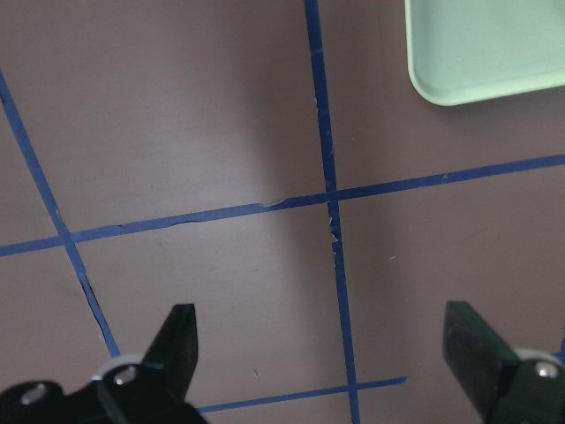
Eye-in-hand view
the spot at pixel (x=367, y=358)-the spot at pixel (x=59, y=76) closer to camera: the spot at pixel (x=59, y=76)
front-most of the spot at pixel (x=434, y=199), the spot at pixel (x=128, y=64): the spot at pixel (x=128, y=64)
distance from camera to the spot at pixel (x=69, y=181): 34.7cm
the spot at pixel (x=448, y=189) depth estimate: 36.8cm
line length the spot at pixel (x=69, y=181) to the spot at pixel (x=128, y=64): 11.3cm
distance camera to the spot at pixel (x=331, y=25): 30.7cm
